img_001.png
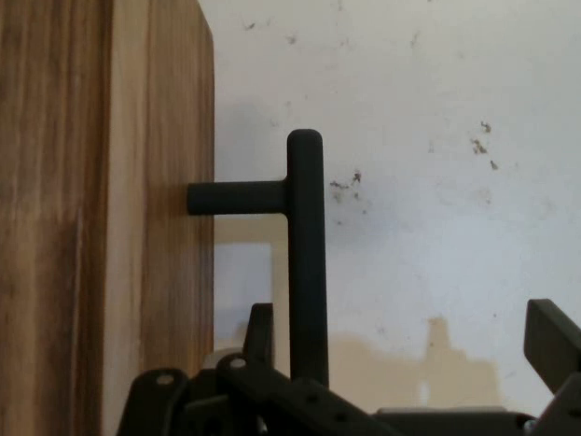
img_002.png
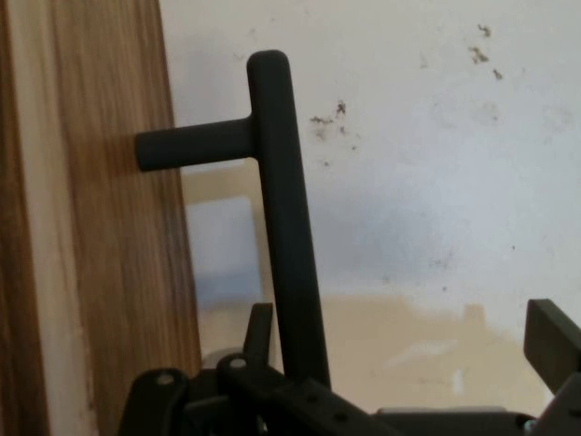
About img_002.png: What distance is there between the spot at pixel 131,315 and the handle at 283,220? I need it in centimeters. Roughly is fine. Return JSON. {"estimate_cm": 5}
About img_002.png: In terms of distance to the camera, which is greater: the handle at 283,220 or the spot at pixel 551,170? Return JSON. {"estimate": "spot at pixel 551,170"}
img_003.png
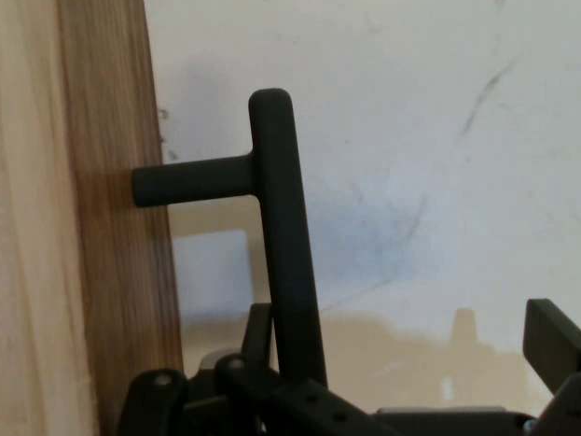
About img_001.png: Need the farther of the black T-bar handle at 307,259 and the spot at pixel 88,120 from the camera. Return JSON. {"estimate": "black T-bar handle at 307,259"}
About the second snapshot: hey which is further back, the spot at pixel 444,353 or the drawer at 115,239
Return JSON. {"estimate": "spot at pixel 444,353"}
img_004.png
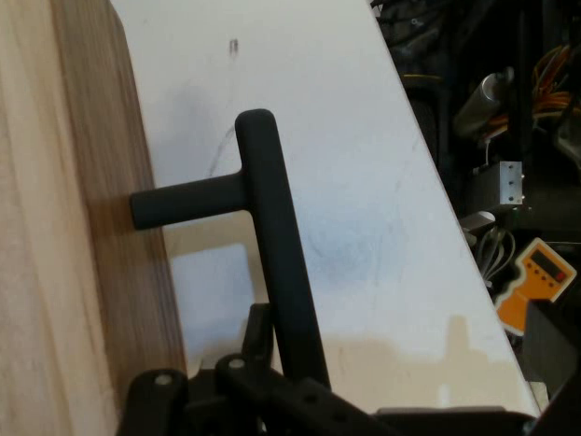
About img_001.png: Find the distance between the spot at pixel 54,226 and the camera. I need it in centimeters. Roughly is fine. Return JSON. {"estimate_cm": 16}
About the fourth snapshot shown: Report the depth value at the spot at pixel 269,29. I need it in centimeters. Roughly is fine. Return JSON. {"estimate_cm": 28}
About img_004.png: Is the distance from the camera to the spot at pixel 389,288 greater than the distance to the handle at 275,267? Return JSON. {"estimate": true}
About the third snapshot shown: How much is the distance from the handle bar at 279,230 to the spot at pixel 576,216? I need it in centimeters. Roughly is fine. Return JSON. {"estimate_cm": 15}
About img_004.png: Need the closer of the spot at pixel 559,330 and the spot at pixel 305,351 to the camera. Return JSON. {"estimate": "spot at pixel 559,330"}
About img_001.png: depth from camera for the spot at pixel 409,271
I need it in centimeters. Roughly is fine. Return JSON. {"estimate_cm": 28}
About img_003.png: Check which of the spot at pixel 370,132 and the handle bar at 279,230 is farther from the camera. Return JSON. {"estimate": "spot at pixel 370,132"}
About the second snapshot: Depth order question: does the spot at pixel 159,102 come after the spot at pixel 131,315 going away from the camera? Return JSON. {"estimate": true}
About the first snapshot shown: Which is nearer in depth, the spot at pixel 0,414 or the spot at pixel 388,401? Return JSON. {"estimate": "spot at pixel 0,414"}
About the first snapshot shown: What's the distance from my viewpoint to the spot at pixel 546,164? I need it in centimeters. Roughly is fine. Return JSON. {"estimate_cm": 29}
